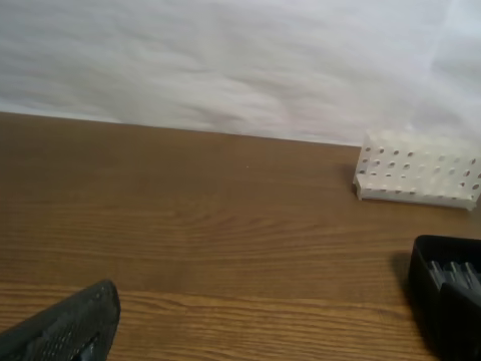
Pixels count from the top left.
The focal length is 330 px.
[request] Find the left/right offset of the tray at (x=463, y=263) relative to the tips of the gripper. (Unit: cm) A rough figure will do. Format: JSON Use signs: + is right.
[reply] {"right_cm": 20}
[request] Is the target, the rack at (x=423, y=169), left or right of where the fingers are? Format: JSON
[reply] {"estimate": "right"}
[request] Moving forward 10 centimetres along where it's aimed, does the hand stay short of the tray? Format: JSON
[reply] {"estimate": true}
